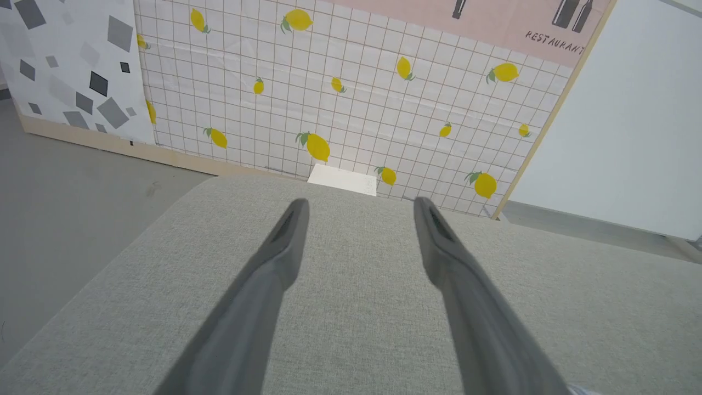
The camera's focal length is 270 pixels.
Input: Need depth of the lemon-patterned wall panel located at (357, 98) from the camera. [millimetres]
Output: Depth: 752 millimetres.
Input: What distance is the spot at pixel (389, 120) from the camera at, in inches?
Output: Roughly 30.5 inches from the viewpoint.
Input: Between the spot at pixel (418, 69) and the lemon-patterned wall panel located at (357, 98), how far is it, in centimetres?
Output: Approximately 17.6 centimetres.
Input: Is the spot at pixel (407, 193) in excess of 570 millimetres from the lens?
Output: yes
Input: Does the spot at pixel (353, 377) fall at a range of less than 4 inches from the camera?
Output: no
